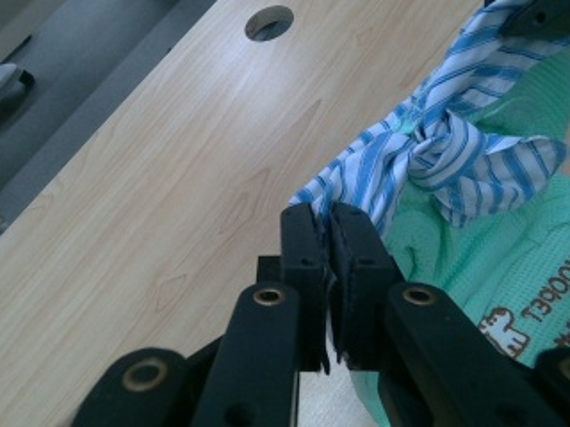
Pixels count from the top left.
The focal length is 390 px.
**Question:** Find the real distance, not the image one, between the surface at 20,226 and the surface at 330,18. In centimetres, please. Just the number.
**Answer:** 33.4

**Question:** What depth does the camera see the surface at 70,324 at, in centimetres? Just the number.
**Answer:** 27.7

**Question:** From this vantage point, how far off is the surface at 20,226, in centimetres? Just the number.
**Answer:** 33.6

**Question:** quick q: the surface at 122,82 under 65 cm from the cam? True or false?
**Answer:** false

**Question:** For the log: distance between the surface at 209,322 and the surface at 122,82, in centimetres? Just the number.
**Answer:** 122.1

